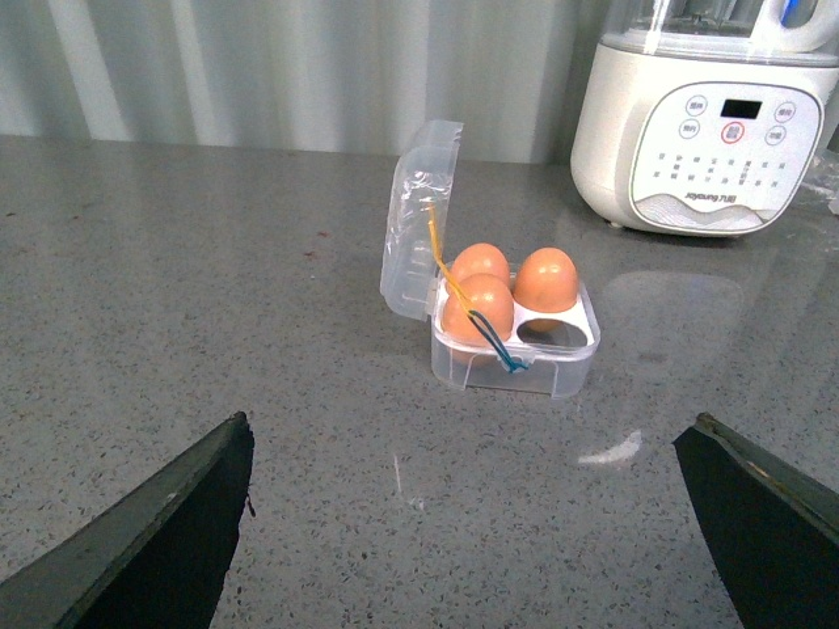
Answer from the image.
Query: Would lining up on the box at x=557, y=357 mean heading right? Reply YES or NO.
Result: YES
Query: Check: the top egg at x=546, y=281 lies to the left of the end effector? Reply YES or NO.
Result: NO
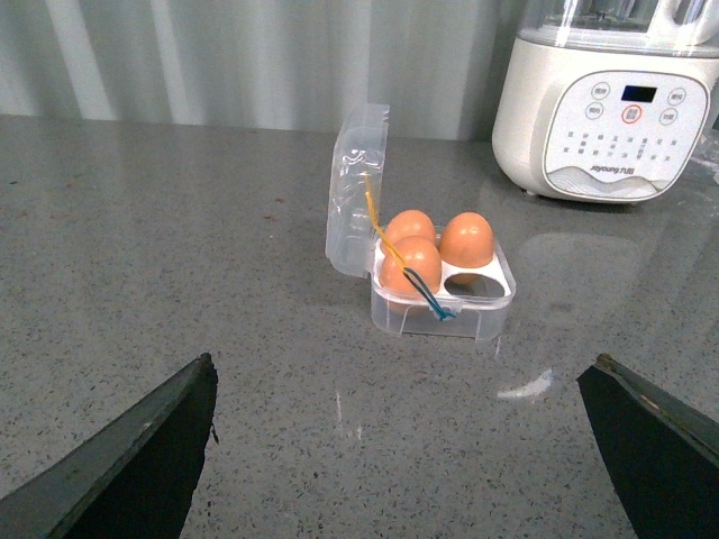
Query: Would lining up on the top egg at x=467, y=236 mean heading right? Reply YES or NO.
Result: YES
